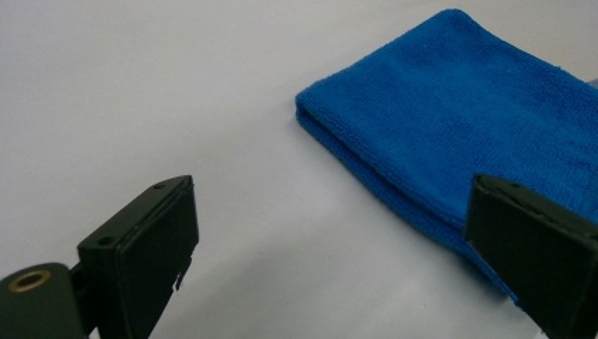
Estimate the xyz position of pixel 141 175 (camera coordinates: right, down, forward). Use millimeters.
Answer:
(-75, 3, 147)

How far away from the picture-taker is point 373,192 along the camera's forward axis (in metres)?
0.151

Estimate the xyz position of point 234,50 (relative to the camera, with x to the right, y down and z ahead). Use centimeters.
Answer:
(-4.3, -8.2, 20.9)

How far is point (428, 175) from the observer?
14.4 cm

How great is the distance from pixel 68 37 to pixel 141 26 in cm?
4.7

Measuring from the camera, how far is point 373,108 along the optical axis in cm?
16.3

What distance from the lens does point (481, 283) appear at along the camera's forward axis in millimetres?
129

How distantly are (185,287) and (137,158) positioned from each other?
2.80 inches

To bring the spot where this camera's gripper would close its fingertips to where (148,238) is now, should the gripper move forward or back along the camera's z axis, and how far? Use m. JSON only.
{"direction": "back", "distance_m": 0.046}

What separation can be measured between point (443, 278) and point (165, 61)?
200 millimetres

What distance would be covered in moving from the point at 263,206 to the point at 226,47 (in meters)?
0.127

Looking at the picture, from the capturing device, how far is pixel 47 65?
18.6 centimetres

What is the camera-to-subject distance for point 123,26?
0.216 metres

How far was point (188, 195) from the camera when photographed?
3.37 inches

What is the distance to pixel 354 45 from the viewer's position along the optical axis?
0.223m

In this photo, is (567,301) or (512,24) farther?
(512,24)

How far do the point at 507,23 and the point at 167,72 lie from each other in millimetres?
280

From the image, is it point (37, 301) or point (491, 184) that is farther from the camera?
point (491, 184)

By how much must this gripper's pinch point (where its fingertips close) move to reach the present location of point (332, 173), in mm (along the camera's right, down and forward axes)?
(7, -5, 44)

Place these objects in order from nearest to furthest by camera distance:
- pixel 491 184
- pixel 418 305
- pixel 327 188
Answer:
pixel 491 184 → pixel 418 305 → pixel 327 188

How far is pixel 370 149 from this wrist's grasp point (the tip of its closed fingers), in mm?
47

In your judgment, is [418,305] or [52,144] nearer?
[418,305]

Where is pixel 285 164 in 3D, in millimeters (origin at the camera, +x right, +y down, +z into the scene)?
(-6, -2, 157)

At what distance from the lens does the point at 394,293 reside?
12.4 cm

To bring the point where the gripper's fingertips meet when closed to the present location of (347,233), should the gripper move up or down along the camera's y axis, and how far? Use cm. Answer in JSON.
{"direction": "down", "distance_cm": 2.2}

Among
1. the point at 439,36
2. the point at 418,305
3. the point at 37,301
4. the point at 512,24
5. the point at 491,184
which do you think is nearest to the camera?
the point at 37,301

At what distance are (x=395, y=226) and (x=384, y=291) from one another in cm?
3.1
